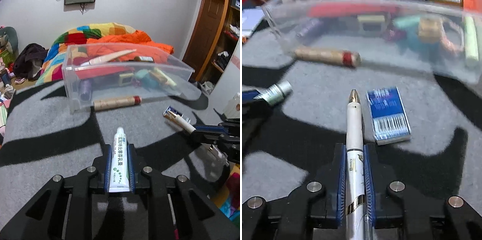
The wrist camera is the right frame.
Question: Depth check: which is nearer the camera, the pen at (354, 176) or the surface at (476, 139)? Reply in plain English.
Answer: The pen at (354, 176).

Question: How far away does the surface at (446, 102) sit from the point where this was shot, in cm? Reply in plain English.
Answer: Depth: 15.6 cm.

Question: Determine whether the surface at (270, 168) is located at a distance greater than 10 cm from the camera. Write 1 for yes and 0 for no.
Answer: 1

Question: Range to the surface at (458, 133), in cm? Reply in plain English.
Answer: Approximately 14.0 cm.

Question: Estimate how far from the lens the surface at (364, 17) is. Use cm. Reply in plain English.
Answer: 15.4 cm, roughly.

